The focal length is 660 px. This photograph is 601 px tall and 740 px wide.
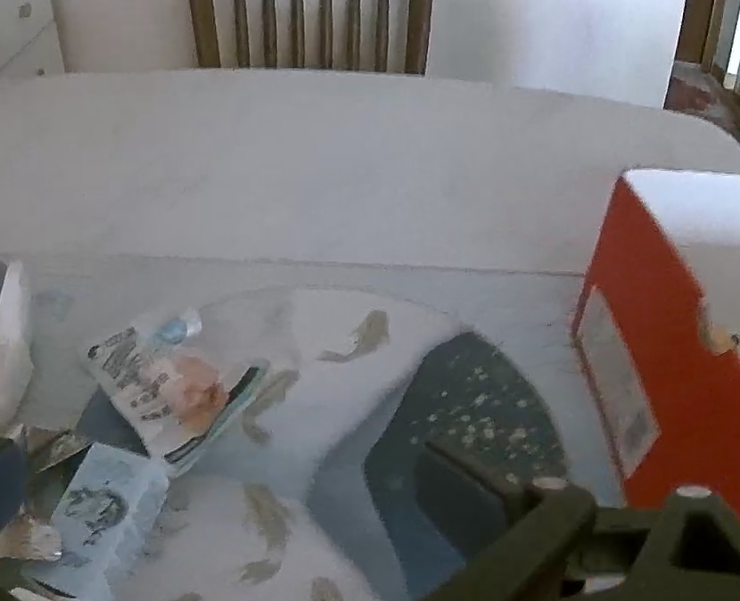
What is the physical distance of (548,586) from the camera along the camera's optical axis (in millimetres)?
74

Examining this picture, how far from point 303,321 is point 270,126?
0.236 m

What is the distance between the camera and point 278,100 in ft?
1.900

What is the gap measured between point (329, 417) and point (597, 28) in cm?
118.4

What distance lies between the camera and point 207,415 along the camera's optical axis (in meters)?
0.301

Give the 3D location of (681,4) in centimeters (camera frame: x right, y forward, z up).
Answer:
(67.5, 116.8, 58.9)

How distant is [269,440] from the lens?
0.312 meters

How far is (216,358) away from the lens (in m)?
0.348

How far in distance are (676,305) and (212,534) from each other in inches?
8.77

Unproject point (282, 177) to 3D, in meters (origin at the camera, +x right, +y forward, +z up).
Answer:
(-0.063, 0.482, 0.090)

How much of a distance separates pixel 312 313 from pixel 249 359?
0.050 metres

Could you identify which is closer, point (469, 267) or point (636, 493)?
point (636, 493)

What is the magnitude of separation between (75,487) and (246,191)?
27.6cm

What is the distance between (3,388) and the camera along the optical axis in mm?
291

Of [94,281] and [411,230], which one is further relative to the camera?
[411,230]

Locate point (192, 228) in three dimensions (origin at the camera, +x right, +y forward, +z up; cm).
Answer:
(-11.8, 43.1, 4.8)

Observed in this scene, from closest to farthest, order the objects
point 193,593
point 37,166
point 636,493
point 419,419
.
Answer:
point 193,593 < point 636,493 < point 419,419 < point 37,166

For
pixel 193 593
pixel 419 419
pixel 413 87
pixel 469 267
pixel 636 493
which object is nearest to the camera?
pixel 193 593

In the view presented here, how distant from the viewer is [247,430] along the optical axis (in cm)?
31.5

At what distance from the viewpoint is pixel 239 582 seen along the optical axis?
0.840 feet

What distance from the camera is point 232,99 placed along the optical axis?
22.71 inches

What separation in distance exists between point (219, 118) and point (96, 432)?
0.334 metres

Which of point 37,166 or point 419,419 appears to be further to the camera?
point 37,166
